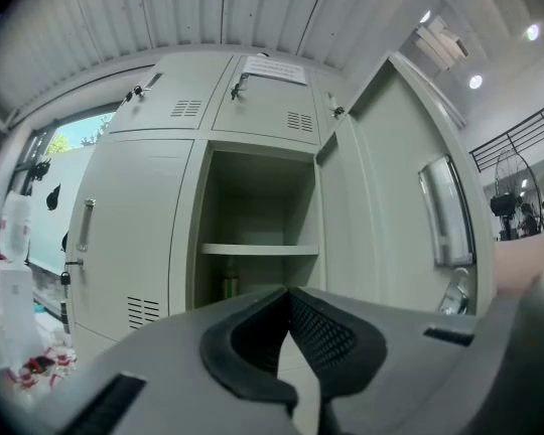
> quick q: the surface at (330, 279) farther from cam than the surface at (350, 97)?
No
> quick q: the open locker located at (258, 211) farther from cam than the surface at (309, 272)?
Yes
> quick q: the surface at (306, 264) farther from cam than the surface at (395, 239)?
Yes
> quick q: the surface at (180, 283) farther from cam than the surface at (265, 270)?
No
